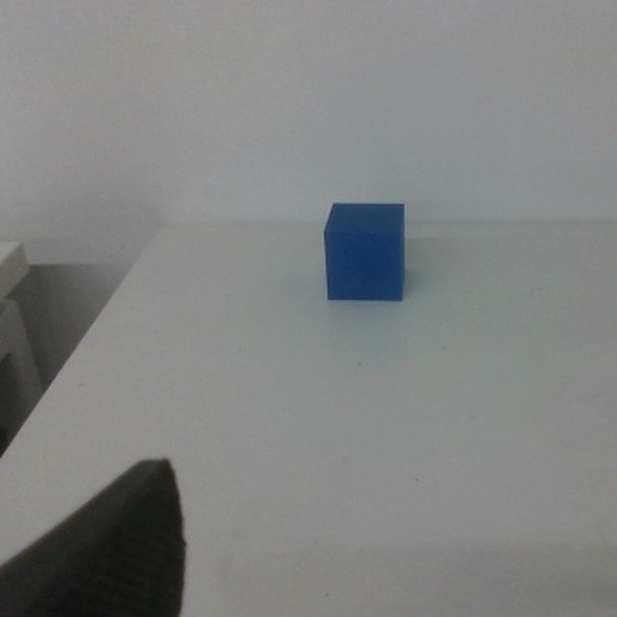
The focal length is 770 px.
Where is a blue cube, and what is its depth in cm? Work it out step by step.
Pixel: (362, 233)
Endpoints: (364, 204), (364, 299)
Size in the image = 299 - 204 = 95 px
Actual size ~ 6.6 cm
Depth = focal length * actual size / size in the image = 770 * 6.6 / 95 = 53.5 cm
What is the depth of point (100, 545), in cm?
9.0
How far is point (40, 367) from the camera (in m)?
0.737
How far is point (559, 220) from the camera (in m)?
0.655
